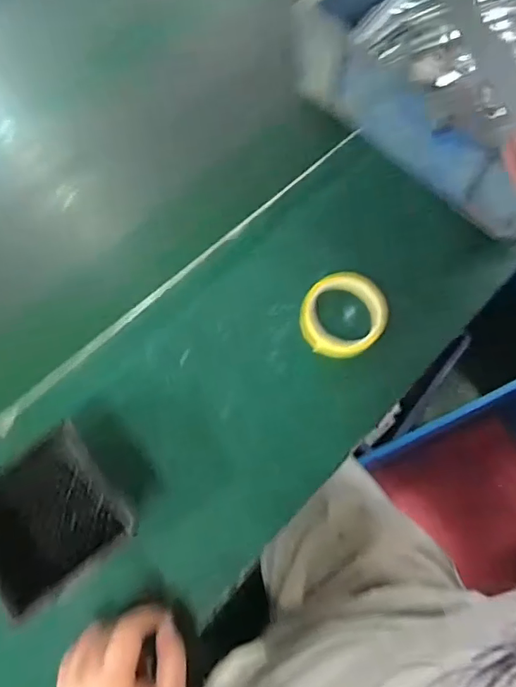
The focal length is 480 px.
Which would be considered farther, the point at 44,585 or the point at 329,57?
the point at 329,57

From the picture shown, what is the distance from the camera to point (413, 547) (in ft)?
1.99

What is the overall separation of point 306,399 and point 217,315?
14.8 centimetres

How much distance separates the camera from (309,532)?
635 millimetres

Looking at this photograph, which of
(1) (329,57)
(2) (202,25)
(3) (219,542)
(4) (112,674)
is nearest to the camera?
(4) (112,674)

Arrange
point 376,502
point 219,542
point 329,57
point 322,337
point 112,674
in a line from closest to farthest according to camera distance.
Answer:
1. point 112,674
2. point 219,542
3. point 322,337
4. point 376,502
5. point 329,57

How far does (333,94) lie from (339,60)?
0.05 m

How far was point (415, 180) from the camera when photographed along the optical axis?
0.61 m

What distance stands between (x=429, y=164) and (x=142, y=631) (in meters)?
0.60

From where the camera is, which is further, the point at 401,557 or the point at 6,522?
the point at 401,557

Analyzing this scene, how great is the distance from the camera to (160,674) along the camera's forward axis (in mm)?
402

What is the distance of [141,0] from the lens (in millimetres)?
1152

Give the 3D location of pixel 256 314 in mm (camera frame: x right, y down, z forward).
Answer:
(-2, -36, 561)

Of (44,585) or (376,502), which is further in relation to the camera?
(376,502)

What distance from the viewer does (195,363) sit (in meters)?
0.54

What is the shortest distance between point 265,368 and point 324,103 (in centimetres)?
46.9

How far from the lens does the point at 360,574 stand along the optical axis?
1.938 feet

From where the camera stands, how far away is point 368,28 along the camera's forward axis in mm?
671

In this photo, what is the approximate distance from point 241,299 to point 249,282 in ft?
0.08

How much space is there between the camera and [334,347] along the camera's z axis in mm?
540

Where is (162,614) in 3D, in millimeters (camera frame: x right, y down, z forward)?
(-82, 229, 424)

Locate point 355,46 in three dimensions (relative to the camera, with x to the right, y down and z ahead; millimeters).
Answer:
(146, -446, 679)

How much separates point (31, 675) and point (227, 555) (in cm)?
21.8
